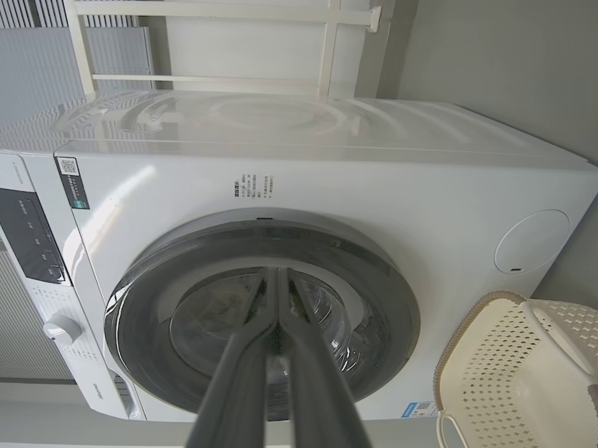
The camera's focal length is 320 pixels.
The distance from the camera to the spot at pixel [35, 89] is 80 centimeters.
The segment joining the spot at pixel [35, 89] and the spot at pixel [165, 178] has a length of 83 centimeters.
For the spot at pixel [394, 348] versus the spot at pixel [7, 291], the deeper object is the spot at pixel [7, 291].
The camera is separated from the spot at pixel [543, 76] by 50 centimeters.
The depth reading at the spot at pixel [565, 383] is 47 centimeters.
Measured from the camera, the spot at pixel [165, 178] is 33 centimeters away.
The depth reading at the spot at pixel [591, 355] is 33 centimeters.
